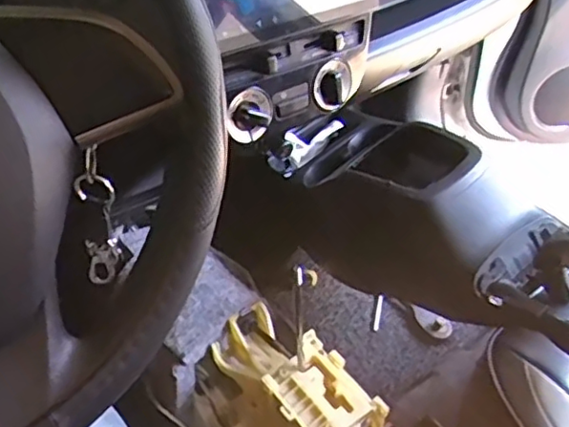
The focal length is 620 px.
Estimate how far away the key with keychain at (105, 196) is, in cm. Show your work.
Edge pixels: (89, 146), (111, 282)
Actual size ≈ 11.7 cm
Size in pixels = √((111 - 89)² + (282 - 146)²) = 138 px
Depth = focal length · actual size / size in pixels = 620 · 11.7 / 138 = 52.6 cm
